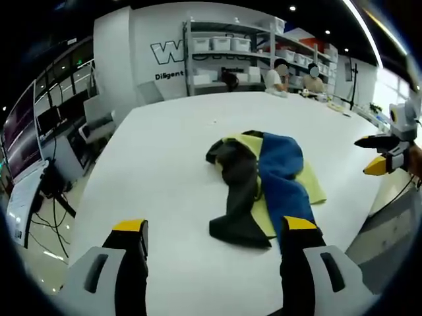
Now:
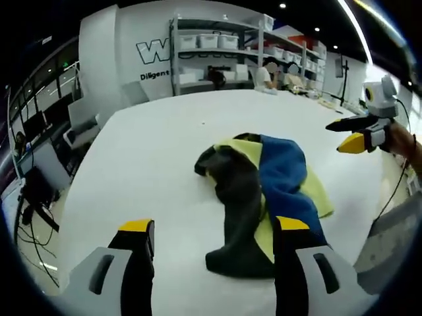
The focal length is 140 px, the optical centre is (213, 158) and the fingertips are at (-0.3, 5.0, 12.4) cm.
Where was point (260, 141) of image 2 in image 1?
[262, 137]
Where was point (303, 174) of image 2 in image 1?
[299, 167]
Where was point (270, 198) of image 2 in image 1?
[266, 182]
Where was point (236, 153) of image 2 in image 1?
[240, 145]
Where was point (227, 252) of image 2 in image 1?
[227, 219]
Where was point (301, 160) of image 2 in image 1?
[298, 155]
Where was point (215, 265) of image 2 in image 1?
[216, 231]
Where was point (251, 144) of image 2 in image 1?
[254, 138]
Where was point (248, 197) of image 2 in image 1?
[247, 178]
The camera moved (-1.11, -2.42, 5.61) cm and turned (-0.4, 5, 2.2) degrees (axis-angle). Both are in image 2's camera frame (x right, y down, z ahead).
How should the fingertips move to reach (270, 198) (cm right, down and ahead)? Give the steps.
Match in image 1: (266, 182)
Lens distortion: too large to triangulate
Estimated depth ~ 19.3 cm
Right of the camera ~ 8.6 cm
Down from the camera ~ 6.1 cm
Offset = (right, down, depth) - fingertips = (8.6, 6.1, 19.3) - (-0.3, 5.0, 12.4) = (8.9, 1.1, 6.9) cm
Between the fingers? no
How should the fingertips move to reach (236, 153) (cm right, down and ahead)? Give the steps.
Match in image 1: (240, 145)
Lens distortion: small
Corrected for the turn = (240, 145) rotated by (0.4, -5, -2.2) degrees = (227, 143)
Shift in y = 143 - 153 = -10 px
Pixels from centre = 143 - 158 = -15 px
Depth = (focal length * move down - pixels from centre * move ahead) / shift = (140 * (-2.42) - (-15) * 5.61) / (-10) = (-338.8 - (-84.15)) / (-10) = -254.65 / (-10) = 25.5 cm
Right of the camera = (x - centre x) * depth / focal length = (236 - 213) * 25.5 / 140 = 4.2 cm
Down from the camera = (y - centre y) * depth / focal length = (153 - 158) * 25.5 / 140 = -0.9 cm
Offset = (right, down, depth) - fingertips = (4.2, -0.9, 25.5) - (-0.3, 5.0, 12.4) = (4.5, -5.9, 13.1) cm
Between the fingers? no
